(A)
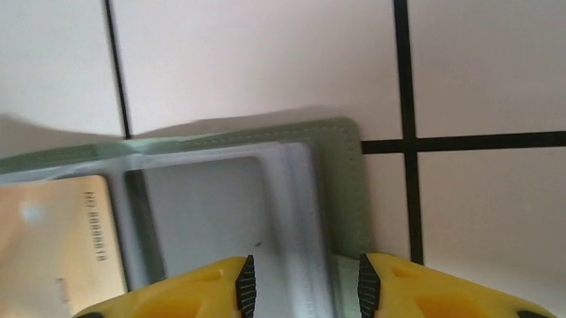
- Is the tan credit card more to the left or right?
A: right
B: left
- B
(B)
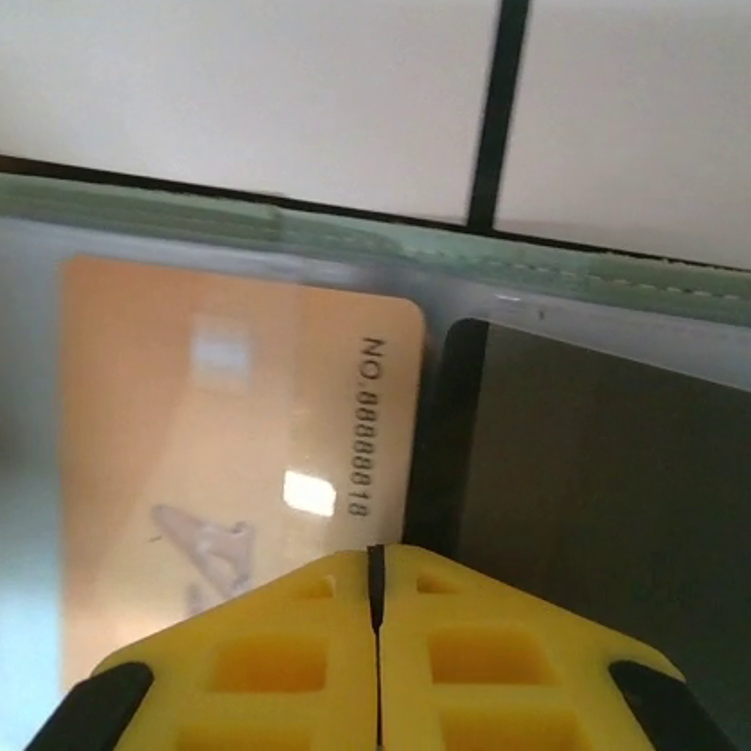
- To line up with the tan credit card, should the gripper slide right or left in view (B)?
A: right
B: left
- B
